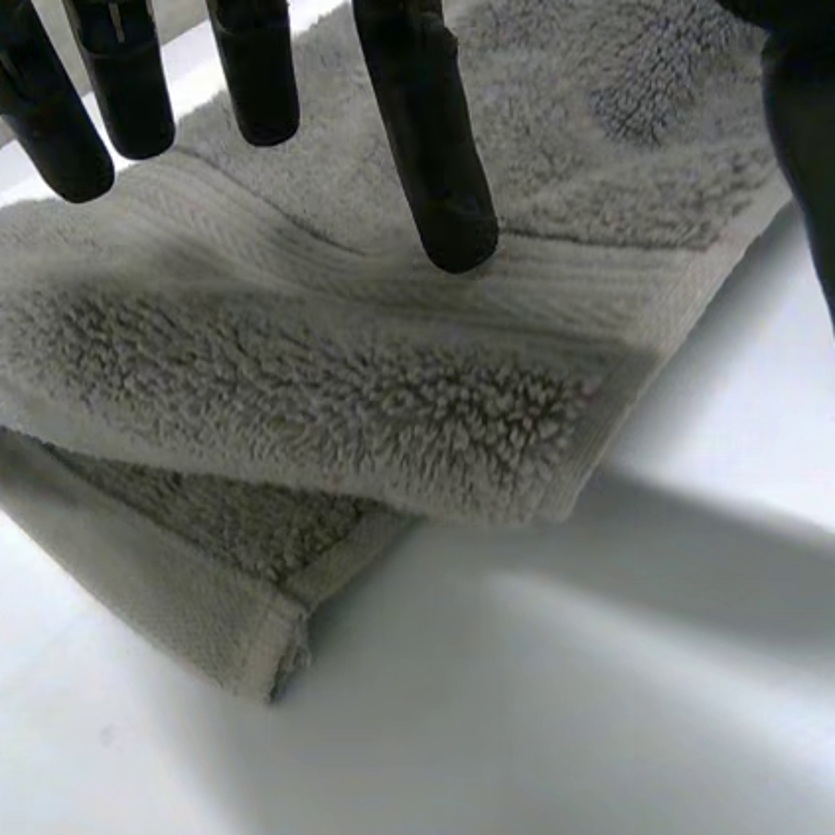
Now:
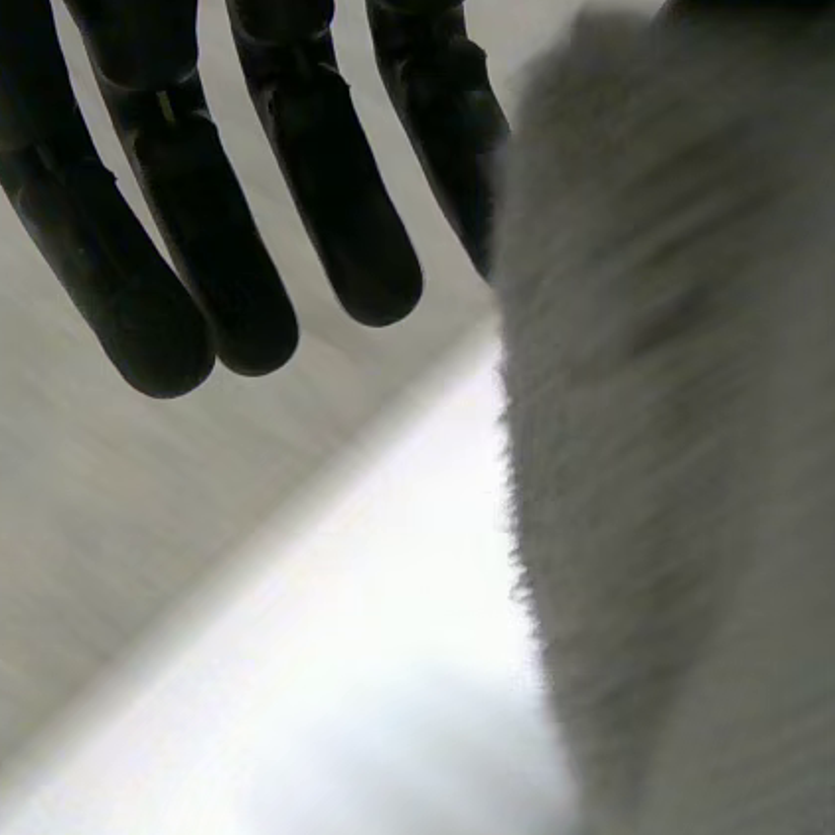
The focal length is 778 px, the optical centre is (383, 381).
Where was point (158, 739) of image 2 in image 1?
out of view
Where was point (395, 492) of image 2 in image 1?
[10, 164]
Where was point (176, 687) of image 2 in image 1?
out of view
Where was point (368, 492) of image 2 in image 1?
out of view
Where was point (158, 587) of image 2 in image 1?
out of view
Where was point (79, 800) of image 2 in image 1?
out of view
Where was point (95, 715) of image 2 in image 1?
out of view
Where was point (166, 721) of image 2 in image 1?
out of view
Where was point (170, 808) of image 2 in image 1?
out of view
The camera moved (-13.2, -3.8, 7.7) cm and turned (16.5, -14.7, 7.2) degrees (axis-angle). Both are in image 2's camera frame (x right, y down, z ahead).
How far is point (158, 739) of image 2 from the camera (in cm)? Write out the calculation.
Match in image 1: out of view, so can't triangulate
Estimated depth ≈ 45.7 cm
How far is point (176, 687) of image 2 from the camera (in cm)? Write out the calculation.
Match in image 1: out of view, so can't triangulate
Estimated depth ≈ 49.7 cm
